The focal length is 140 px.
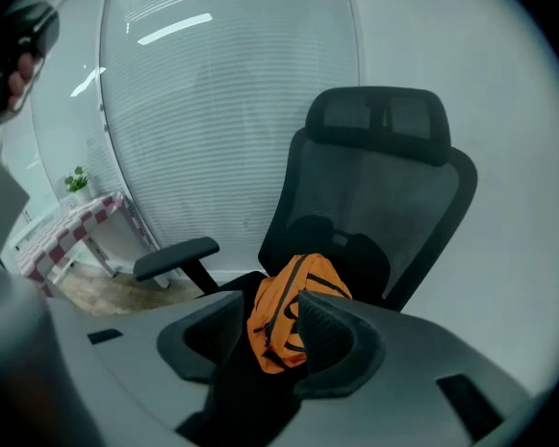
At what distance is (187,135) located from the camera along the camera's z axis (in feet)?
1.47

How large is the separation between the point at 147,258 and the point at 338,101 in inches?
26.86

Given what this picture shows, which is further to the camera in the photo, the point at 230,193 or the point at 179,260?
the point at 230,193

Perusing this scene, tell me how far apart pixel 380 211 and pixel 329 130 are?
259 millimetres

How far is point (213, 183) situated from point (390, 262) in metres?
0.67

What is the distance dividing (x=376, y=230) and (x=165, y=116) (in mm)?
800

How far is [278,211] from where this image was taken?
50.1 cm

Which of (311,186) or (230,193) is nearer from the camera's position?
(311,186)

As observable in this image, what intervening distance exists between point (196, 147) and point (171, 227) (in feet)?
1.54

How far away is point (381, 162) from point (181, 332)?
0.44m

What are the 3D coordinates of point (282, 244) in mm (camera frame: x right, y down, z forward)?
(10, 71, 485)

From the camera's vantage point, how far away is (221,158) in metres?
0.52

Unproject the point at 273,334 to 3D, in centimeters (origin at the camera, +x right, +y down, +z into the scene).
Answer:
(-0.9, 22.0, 25.0)

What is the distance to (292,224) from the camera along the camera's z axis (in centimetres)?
46.6

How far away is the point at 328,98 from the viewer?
0.32 m

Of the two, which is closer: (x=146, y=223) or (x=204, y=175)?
(x=204, y=175)

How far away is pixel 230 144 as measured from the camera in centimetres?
49.7

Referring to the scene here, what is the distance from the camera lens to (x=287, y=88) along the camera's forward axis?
0.40 meters

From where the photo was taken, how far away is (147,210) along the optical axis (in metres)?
0.61

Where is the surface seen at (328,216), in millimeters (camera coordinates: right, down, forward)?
(136, -18, 394)

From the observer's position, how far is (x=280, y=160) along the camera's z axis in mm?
553

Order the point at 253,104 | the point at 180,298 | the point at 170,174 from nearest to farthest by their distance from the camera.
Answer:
the point at 253,104 → the point at 170,174 → the point at 180,298

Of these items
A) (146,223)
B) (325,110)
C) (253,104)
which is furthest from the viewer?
(146,223)
